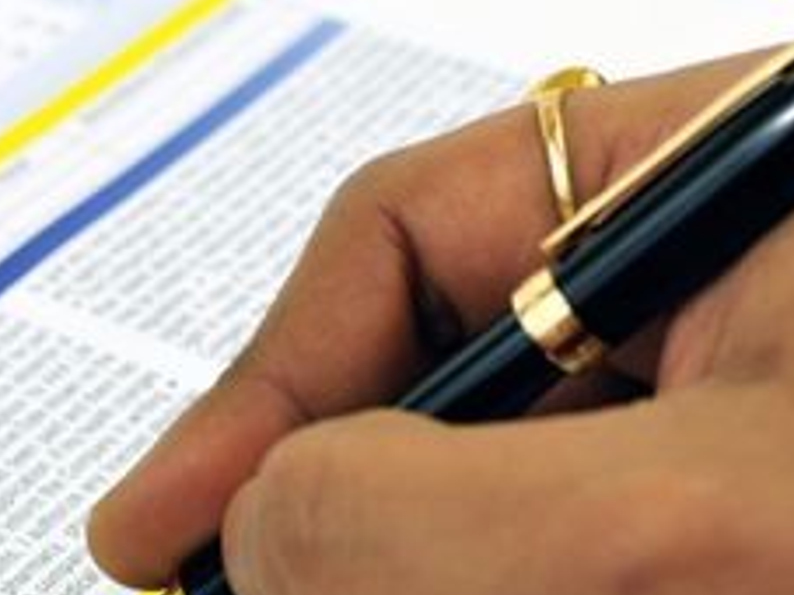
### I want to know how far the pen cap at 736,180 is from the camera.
15.5 in

